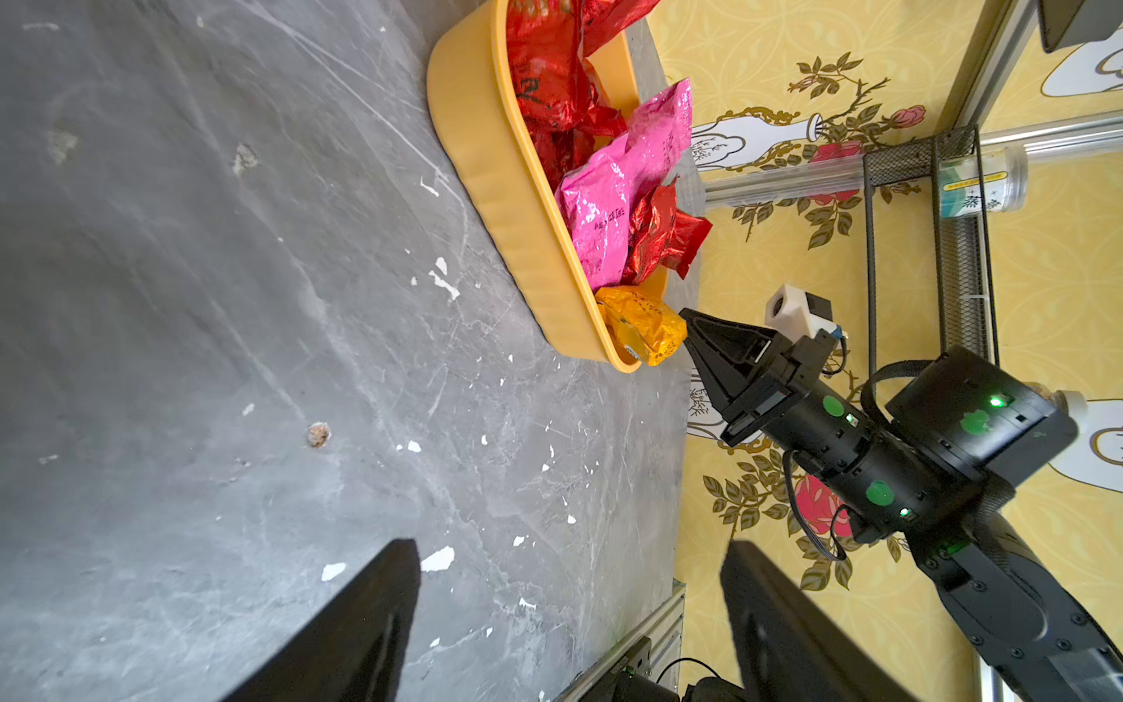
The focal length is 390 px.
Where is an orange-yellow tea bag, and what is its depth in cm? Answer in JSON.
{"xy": [644, 325], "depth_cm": 26.5}
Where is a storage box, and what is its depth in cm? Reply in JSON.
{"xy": [486, 151], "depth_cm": 20.1}
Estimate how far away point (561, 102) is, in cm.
17.5
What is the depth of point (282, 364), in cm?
15.7
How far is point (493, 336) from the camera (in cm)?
26.4
